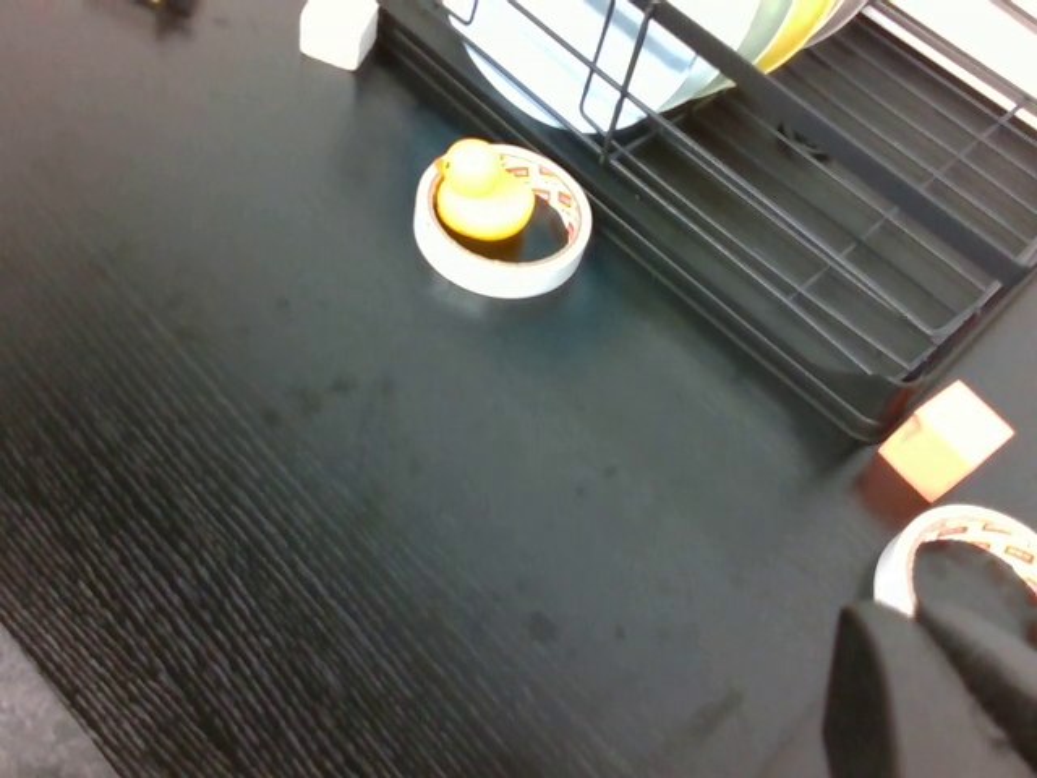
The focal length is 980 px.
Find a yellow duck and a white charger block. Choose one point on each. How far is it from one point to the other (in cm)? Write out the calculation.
Yellow duck: at (483, 203), depth ≈ 51.3 cm
White charger block: at (336, 28), depth ≈ 55.6 cm
Gap across the image ≈ 13.6 cm
Depth gap = 55.6 - 51.3 = 4.3 cm
Total distance = √(gap across the image² + depth gap²) = √(13.6² + 4.3²) = 14.3 cm
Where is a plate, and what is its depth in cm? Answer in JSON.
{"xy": [503, 31], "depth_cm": 57.4}
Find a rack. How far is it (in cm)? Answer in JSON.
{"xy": [836, 206], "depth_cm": 57.6}
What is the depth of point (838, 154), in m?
0.43
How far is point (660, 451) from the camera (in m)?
0.47
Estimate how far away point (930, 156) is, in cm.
61.6
